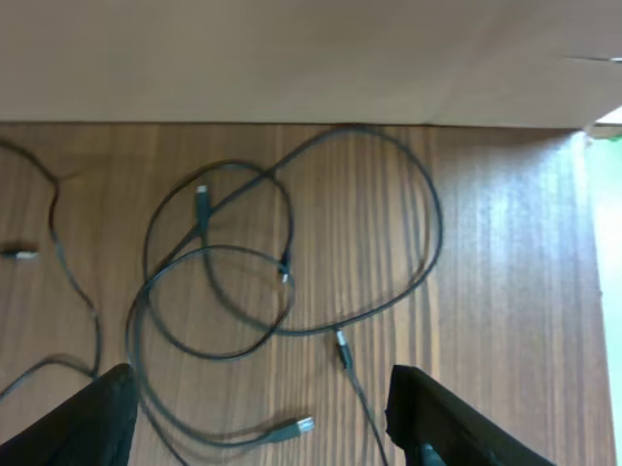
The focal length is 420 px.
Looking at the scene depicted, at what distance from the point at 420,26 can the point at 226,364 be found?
0.989 feet

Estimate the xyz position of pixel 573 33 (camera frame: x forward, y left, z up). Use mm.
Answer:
(279, -164, 126)

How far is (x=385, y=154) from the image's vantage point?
40.5 centimetres

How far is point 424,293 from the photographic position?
0.38m

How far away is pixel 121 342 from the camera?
0.37 m

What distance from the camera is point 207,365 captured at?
0.37 meters

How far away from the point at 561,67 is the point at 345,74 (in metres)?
0.15

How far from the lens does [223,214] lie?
0.39m

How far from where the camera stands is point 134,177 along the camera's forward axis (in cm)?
39.4

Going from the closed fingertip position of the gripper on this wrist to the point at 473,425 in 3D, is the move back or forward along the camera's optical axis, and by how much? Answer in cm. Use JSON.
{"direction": "back", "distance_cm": 2.5}

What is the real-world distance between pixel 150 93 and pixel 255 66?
0.10m

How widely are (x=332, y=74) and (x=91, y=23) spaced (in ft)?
0.57

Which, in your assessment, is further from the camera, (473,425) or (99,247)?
(99,247)

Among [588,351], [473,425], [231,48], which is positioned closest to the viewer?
[473,425]

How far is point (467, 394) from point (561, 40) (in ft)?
0.91

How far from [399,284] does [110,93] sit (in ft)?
1.00

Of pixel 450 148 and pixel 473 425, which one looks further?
pixel 450 148

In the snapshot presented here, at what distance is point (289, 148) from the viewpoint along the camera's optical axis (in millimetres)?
404

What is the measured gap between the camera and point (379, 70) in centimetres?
32.1

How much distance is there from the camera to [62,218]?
38.5cm

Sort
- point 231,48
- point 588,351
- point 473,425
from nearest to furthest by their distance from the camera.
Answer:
point 473,425 → point 231,48 → point 588,351

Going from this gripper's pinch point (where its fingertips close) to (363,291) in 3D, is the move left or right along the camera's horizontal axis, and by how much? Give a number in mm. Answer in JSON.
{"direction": "right", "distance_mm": 55}

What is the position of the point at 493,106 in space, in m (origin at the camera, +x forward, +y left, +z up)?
(0.376, -0.155, 0.109)

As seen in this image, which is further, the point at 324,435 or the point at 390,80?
the point at 324,435

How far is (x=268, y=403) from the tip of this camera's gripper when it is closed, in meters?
0.29

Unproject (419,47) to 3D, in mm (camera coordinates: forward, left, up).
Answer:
(294, -73, 127)

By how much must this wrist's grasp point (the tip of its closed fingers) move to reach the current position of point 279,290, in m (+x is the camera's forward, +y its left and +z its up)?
(0.285, 0.020, -0.017)
